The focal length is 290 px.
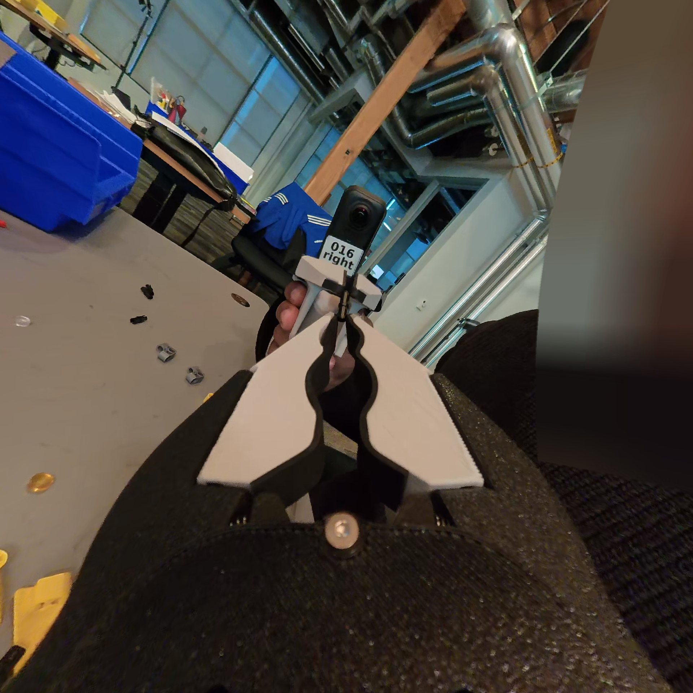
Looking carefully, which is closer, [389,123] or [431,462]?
[431,462]

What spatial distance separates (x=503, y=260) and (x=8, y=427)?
3.357 meters

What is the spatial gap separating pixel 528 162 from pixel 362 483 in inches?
122.78

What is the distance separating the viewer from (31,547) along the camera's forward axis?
0.383ft

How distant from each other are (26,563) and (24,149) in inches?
12.11

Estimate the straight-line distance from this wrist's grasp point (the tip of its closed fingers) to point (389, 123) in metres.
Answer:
4.452

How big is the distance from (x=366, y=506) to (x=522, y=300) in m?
3.094

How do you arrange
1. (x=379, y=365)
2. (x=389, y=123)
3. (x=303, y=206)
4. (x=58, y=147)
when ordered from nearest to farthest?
(x=379, y=365) → (x=58, y=147) → (x=303, y=206) → (x=389, y=123)

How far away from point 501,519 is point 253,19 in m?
6.790

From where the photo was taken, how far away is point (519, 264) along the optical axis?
274.5 centimetres

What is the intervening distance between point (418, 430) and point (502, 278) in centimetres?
325.5

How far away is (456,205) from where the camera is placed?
393.2cm

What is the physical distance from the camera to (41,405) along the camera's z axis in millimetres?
159

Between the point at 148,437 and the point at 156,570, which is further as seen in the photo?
the point at 148,437

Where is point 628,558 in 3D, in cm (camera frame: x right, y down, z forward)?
(14.2, 10.7, 14.6)

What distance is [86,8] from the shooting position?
162.20 inches

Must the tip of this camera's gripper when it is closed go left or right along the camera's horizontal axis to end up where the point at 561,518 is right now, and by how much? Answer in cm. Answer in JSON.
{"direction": "right", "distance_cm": 4.3}

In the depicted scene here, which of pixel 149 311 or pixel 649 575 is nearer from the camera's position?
pixel 649 575

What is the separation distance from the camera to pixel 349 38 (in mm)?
3389

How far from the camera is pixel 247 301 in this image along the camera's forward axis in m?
0.510

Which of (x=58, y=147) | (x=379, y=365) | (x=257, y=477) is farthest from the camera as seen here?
(x=58, y=147)

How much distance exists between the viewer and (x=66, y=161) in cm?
24.8

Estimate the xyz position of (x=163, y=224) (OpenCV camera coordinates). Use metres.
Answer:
(-1.438, -0.958, 2.286)

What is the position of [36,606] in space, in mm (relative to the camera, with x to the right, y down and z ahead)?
(-110, 92, 103)

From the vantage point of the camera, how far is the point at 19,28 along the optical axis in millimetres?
3140

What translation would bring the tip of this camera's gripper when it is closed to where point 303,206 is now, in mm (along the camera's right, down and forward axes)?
(-331, -1049, 2057)

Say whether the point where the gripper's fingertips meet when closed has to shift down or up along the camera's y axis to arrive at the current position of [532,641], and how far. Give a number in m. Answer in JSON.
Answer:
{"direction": "down", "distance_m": 0.055}
